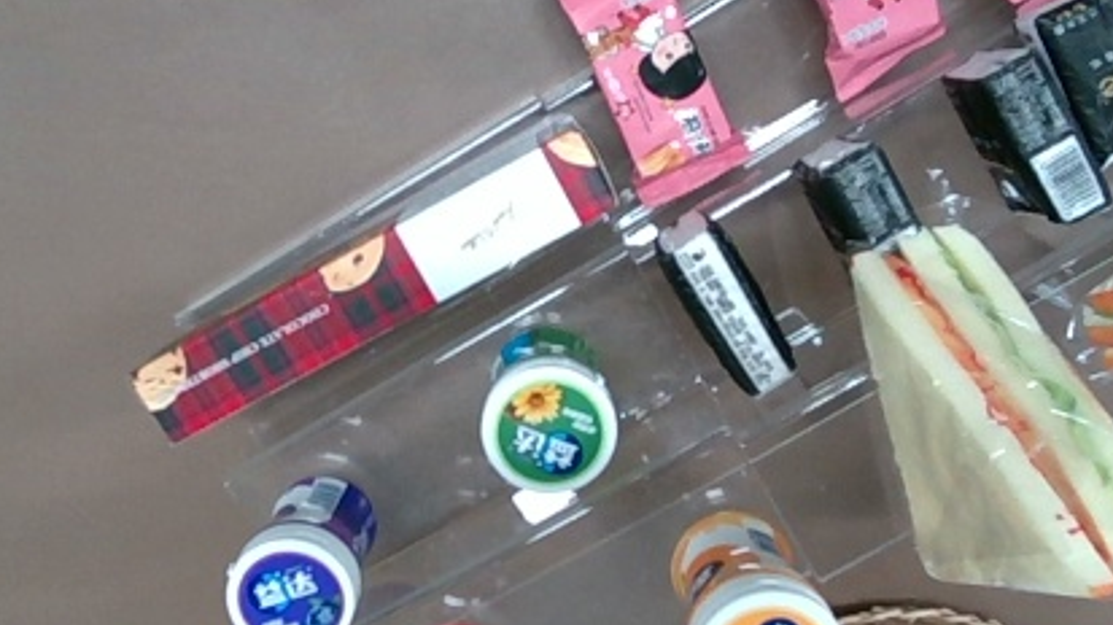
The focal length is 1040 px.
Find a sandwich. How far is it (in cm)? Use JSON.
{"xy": [1030, 488], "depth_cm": 35.0}
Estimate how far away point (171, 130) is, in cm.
56.8
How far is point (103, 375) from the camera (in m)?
0.597
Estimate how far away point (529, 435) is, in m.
0.419
